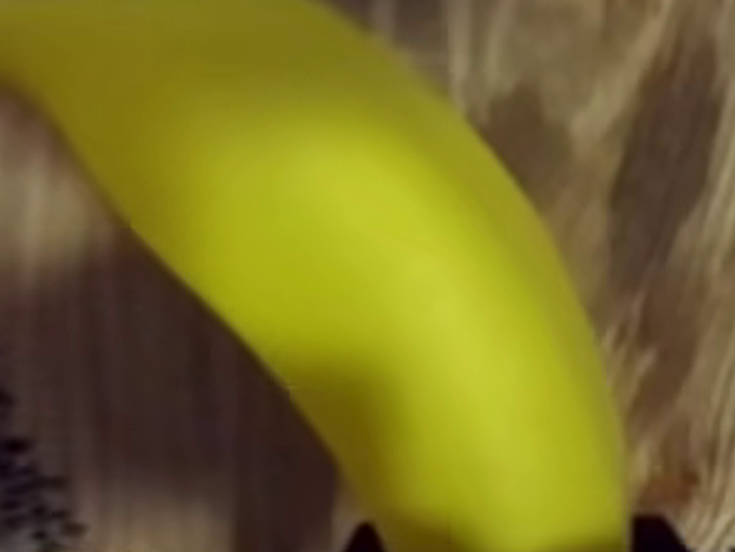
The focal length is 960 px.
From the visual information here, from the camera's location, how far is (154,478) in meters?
0.298

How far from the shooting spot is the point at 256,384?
0.956 ft

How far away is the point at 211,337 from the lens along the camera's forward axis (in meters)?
0.288

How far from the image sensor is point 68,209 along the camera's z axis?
0.903 ft

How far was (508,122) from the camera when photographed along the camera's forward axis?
0.273 m
